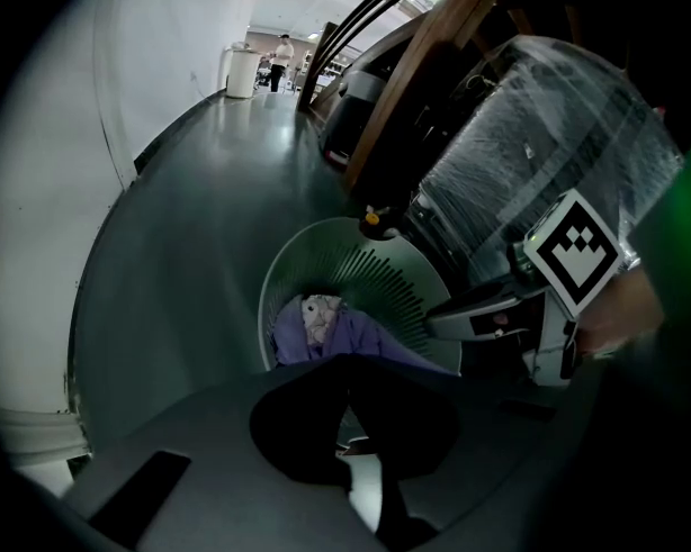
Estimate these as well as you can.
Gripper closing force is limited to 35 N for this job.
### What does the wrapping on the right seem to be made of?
It seems to be made of clear plastic film.

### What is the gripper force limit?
35 N

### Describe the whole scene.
A fisheye camera looks along a corridor with a smooth dark floor and a white wall on the left. A slatted basket with purple cloth inside sits in the middle, next to a gripper device carrying a black-and-white marker. Something wrapped in clear film stands on the right, and a person is visible at the far end.

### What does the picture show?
A wide-angle view of a hallway shows a pale slatted basket holding purple fabric, with a hand-held gripper device beside it.

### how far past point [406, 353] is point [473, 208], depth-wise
101 mm.

